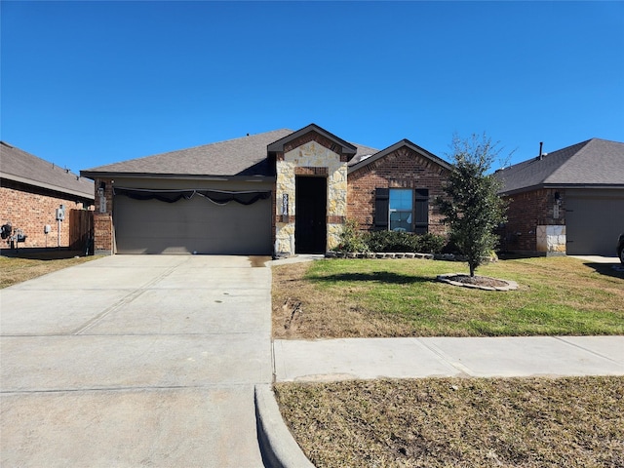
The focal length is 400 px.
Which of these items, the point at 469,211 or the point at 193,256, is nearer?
the point at 469,211

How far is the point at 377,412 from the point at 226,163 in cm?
1378

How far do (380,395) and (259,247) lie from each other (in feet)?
39.5

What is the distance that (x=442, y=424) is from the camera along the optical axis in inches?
118

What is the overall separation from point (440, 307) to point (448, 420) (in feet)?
12.4

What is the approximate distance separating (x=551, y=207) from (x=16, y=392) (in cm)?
1675

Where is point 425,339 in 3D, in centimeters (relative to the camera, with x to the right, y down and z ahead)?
(150, 140, 523)

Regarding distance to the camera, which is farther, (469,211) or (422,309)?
(469,211)

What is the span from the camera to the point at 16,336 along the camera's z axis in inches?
203

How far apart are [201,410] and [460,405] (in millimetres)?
2155

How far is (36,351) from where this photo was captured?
15.1ft

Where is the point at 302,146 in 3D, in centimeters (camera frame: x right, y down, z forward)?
(-33, -314, 1422)

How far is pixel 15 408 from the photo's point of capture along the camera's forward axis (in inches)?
128

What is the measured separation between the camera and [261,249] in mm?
15227

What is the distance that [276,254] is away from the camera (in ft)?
46.0

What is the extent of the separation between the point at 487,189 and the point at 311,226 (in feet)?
28.2

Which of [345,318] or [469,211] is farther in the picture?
[469,211]

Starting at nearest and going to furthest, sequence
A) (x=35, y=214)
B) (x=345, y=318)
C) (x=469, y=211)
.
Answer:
1. (x=345, y=318)
2. (x=469, y=211)
3. (x=35, y=214)

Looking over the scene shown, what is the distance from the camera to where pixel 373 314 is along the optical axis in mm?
6270

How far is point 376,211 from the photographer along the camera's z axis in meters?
14.9

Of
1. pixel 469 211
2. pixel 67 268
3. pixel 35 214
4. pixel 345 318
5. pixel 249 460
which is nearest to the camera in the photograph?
pixel 249 460

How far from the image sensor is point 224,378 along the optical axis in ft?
12.8

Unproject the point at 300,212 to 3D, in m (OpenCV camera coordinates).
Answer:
(-0.47, -0.91, 16.42)
